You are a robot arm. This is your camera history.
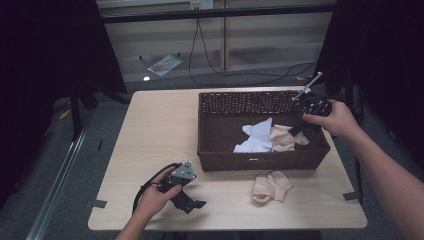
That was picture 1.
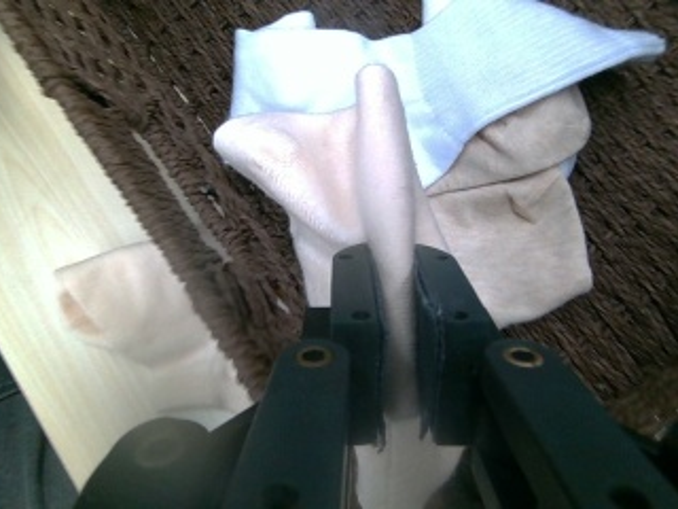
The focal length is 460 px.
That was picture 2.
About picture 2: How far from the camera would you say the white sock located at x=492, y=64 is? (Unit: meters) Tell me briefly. Depth: 0.209 m.
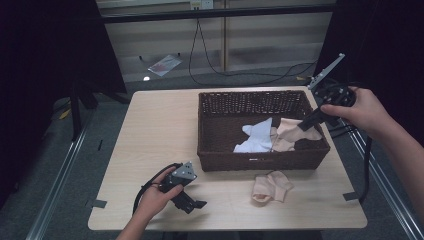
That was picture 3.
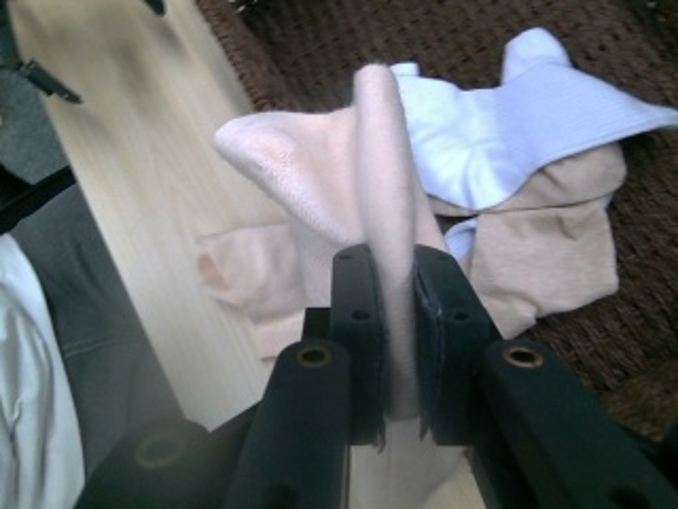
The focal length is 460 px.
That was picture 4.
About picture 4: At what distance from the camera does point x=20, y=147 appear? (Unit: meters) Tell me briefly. I'd say 1.220 m.
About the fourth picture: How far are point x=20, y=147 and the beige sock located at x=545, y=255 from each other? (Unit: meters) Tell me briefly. Somewhere around 1.379 m.
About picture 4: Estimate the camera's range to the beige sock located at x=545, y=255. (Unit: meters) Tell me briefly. Depth: 0.279 m.
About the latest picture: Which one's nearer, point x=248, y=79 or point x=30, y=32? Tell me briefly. That's point x=248, y=79.
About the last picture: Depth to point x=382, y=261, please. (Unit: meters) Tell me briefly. The camera is 0.114 m from point x=382, y=261.
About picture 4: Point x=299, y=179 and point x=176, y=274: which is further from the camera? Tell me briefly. Point x=176, y=274 is further away.
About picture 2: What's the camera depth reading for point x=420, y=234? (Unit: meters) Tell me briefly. Somewhere near 0.133 m.
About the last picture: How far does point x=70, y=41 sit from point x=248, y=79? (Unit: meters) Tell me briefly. 0.279 m or so.
